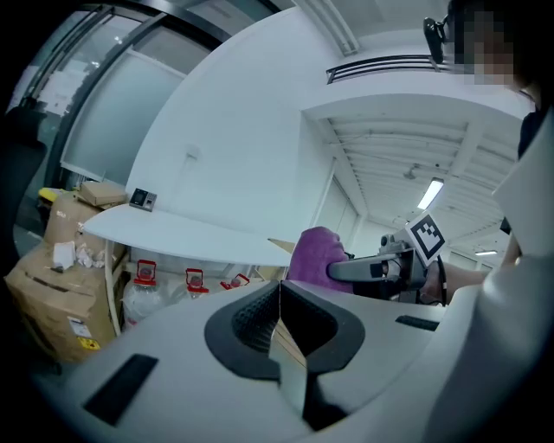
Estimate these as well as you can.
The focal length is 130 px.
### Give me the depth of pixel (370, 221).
I'd say 201.4 inches.

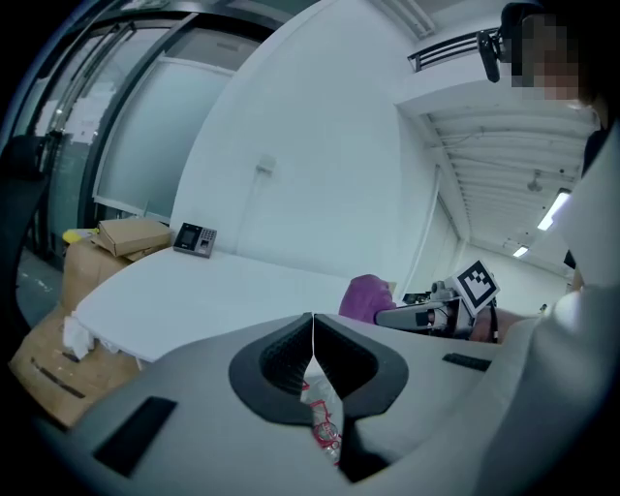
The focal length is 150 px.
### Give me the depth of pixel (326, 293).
I'd say 25.8 inches.

